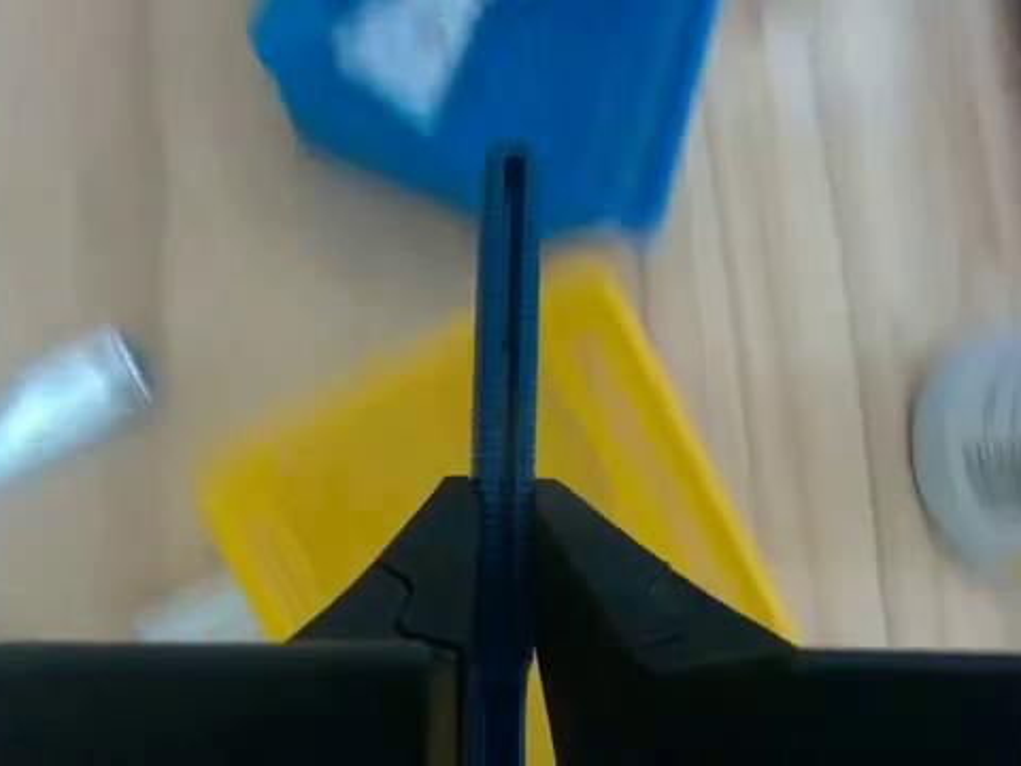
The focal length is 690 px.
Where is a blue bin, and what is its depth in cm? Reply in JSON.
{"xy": [581, 67], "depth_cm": 24.9}
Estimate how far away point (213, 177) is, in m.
0.21
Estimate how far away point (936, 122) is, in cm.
30.4
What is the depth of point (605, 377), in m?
0.20
